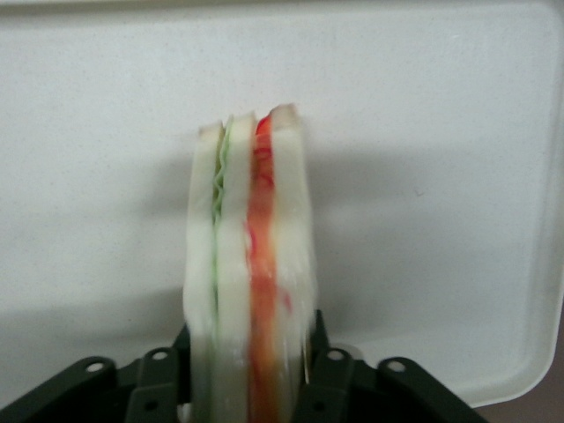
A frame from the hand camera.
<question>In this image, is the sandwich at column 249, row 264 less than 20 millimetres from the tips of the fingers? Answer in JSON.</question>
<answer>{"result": false}</answer>
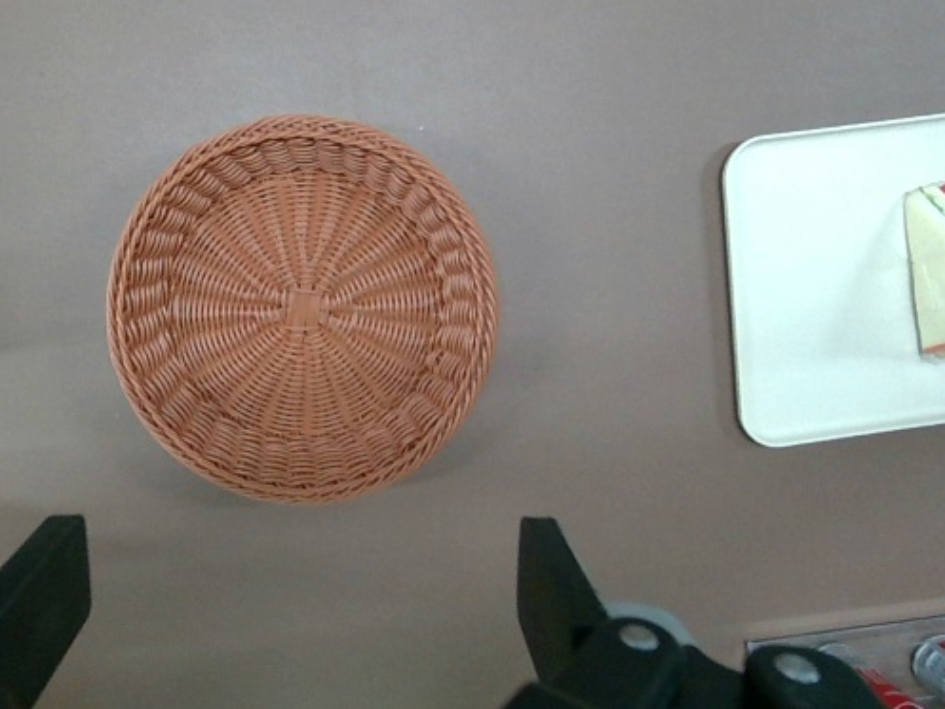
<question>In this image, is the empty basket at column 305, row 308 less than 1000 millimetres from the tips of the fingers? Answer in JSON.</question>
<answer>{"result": true}</answer>
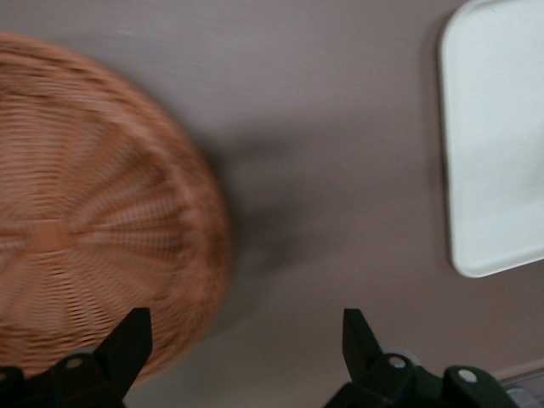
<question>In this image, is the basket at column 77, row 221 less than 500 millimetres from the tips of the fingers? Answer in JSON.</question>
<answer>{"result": true}</answer>
